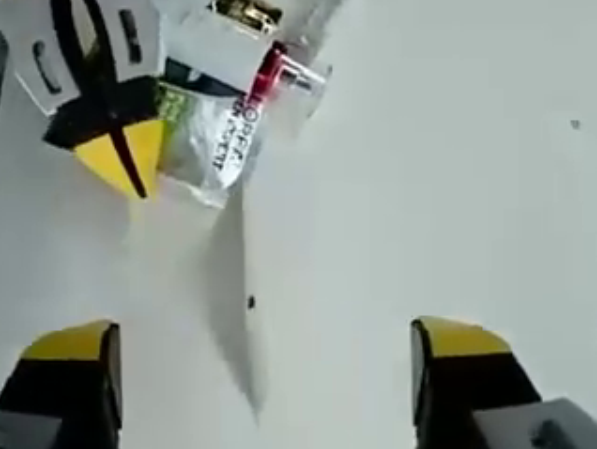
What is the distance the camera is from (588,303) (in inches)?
13.57

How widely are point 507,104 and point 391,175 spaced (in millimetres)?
167

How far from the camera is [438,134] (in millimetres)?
323

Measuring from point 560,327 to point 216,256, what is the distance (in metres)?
0.341

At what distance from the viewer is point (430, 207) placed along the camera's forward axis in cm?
31.1

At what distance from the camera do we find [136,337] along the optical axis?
0.249 metres

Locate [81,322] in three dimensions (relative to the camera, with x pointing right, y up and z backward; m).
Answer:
(-0.147, -0.074, -0.241)

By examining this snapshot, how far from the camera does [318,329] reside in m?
0.278

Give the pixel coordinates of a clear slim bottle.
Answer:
(299, 47)

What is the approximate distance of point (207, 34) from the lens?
0.816 feet

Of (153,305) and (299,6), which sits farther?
(299,6)

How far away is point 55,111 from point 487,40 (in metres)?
0.406

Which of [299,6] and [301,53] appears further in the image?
[299,6]

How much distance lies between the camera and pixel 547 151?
0.355 m

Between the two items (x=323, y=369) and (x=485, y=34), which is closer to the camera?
(x=323, y=369)

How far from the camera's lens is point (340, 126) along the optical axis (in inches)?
11.92

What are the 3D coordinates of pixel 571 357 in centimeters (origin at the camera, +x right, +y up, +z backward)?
(28.9, -15.7, -33.1)

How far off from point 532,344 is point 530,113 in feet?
0.767

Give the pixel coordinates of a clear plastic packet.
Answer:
(207, 128)
